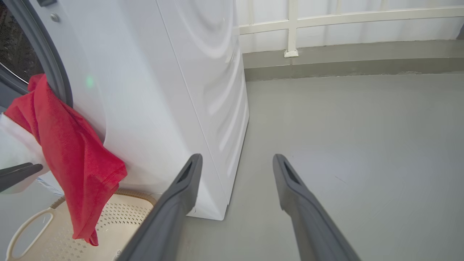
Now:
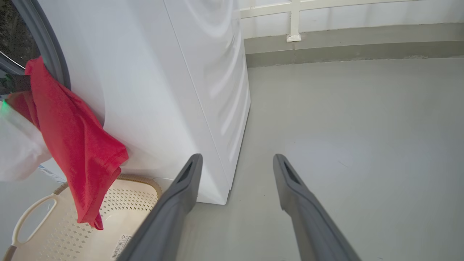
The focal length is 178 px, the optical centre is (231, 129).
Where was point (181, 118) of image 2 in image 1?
[179, 137]
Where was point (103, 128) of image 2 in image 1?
[103, 145]
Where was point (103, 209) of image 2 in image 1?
[99, 223]
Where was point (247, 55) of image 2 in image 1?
[246, 69]
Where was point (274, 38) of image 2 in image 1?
[272, 53]
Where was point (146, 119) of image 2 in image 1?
[145, 137]
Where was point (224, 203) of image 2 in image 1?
[222, 218]
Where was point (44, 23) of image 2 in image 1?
[50, 45]
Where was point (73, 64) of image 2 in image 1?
[77, 84]
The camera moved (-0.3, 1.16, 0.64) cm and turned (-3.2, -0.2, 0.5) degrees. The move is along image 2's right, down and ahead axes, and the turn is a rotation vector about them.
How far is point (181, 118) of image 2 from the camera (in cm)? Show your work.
Match in image 1: (179, 137)
Lens distortion: small
With the camera's turn undone = (179, 137) rotated by (3.2, 0.2, -0.5) degrees = (180, 127)
Parallax in y = 127 − 118 = 9 px, too small to triangulate
Depth ≈ 22.2 cm
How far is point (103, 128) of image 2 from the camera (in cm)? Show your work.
Match in image 1: (103, 145)
Lens distortion: small
With the camera's turn undone = (103, 145) rotated by (3.2, 0.2, -0.5) degrees = (105, 136)
Parallax in y = 136 − 128 = 8 px, too small to triangulate
Depth ≈ 27.0 cm
